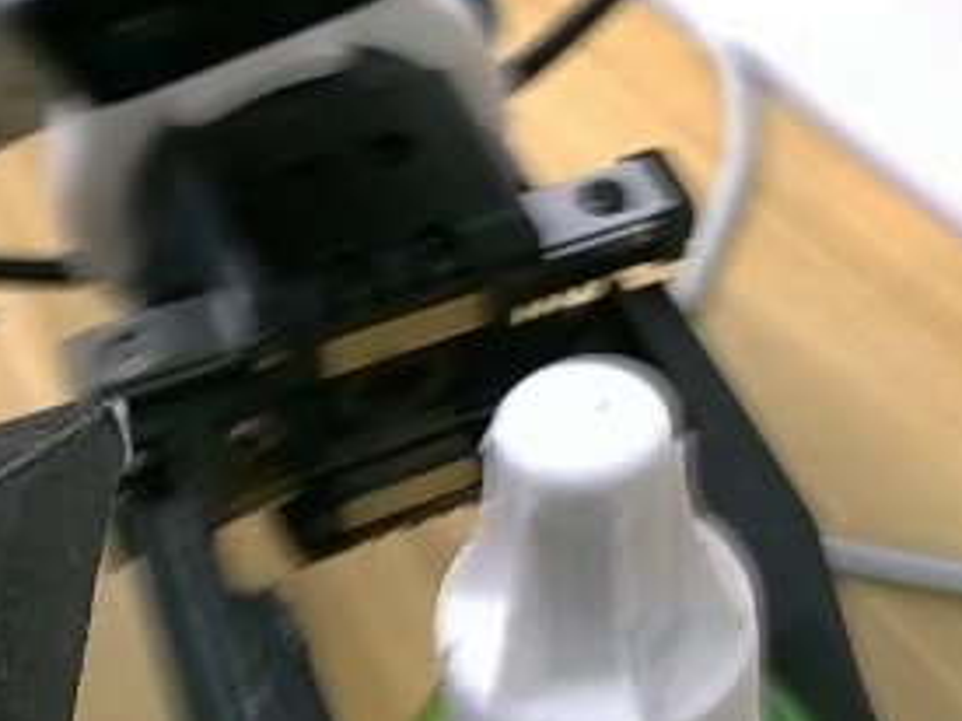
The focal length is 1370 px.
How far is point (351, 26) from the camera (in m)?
0.164
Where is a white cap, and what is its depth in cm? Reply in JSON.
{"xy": [596, 610], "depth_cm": 10.3}
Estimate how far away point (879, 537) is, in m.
0.333
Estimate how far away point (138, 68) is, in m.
0.137
